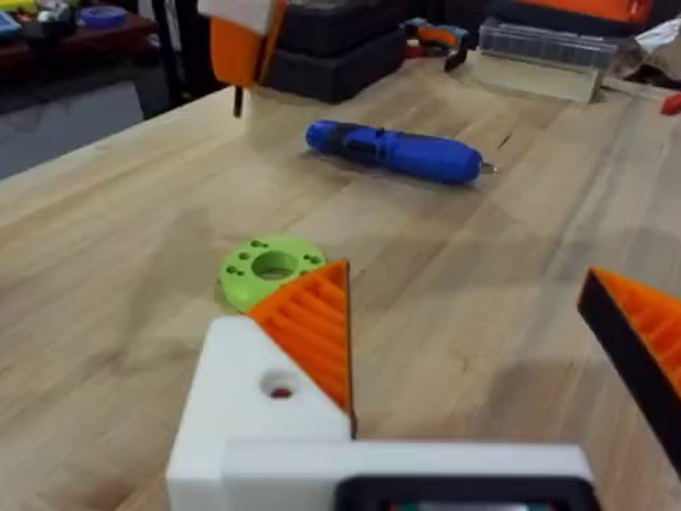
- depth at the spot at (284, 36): 73.3 cm
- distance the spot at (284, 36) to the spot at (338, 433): 70.9 cm
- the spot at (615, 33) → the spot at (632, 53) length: 16.6 cm
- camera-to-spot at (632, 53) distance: 83.9 cm
